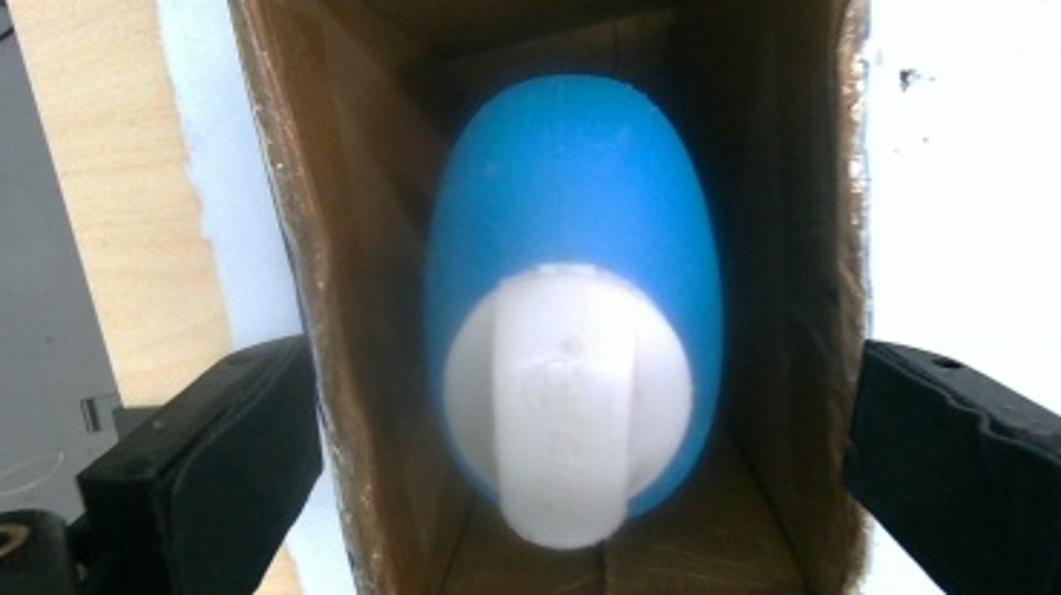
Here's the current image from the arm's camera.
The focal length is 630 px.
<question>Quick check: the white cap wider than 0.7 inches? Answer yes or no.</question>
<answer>yes</answer>
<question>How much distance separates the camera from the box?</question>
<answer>around 6.5 inches</answer>
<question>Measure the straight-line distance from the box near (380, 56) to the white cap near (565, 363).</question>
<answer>around 4.8 inches</answer>
